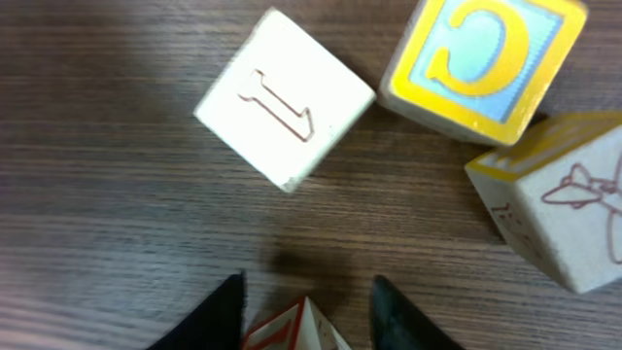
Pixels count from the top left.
If the arms must not cross, with one working from the image's left and the other from its right, which object goes to the right arm, the white cube at (286, 100) or the neighbour cube at (484, 48)?
=> the neighbour cube
To turn away from the neighbour cube at (484, 48), should the wrist camera pan right or left?
=> left
